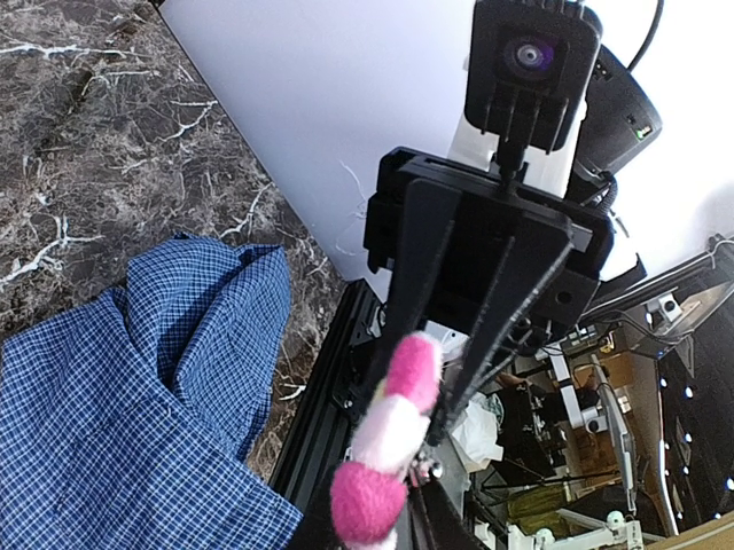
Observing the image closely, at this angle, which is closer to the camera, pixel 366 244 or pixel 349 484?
pixel 349 484

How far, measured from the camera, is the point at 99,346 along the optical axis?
0.232 meters

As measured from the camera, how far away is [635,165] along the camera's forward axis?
55.6cm

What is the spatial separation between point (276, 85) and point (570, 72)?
2.075ft

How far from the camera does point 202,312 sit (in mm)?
359

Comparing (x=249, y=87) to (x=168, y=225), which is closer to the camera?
(x=168, y=225)

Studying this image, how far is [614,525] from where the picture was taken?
0.711 meters

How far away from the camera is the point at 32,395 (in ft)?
0.660

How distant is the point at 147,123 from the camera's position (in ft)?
1.440

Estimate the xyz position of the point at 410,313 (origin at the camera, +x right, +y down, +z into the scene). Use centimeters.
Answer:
(1.4, 1.2, 11.6)

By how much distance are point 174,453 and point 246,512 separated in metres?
0.059

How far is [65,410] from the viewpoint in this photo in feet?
0.657

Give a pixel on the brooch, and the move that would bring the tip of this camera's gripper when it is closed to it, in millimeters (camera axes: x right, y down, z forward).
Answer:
(390, 435), offset (3, -23, -22)

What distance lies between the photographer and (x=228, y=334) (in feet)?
1.241

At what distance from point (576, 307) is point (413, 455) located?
0.123 m

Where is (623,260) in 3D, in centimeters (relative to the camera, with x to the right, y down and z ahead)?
(28.9, -1.3, 37.1)

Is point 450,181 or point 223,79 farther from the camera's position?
point 223,79

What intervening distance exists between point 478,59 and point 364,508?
124 mm
